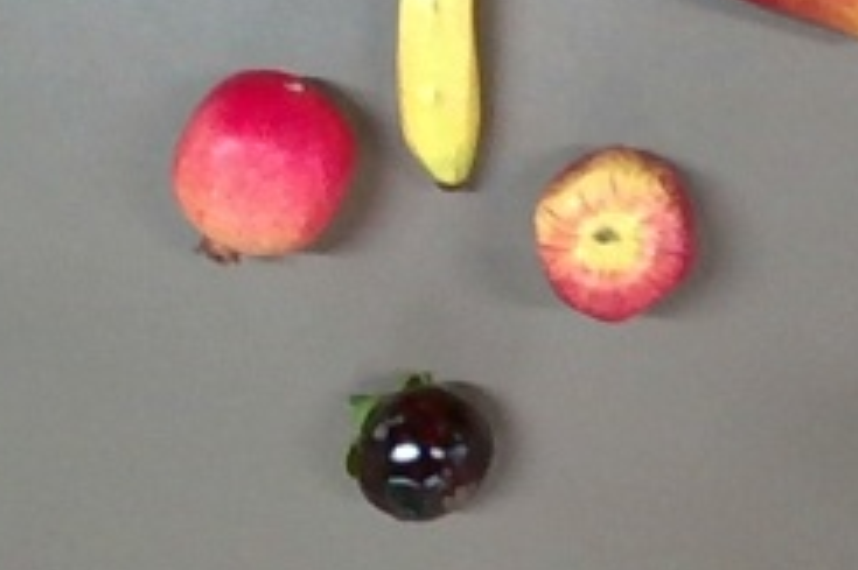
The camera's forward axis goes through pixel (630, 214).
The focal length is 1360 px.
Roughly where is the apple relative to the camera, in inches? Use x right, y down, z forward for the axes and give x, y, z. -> (-0.3, 0.3, 21.8)
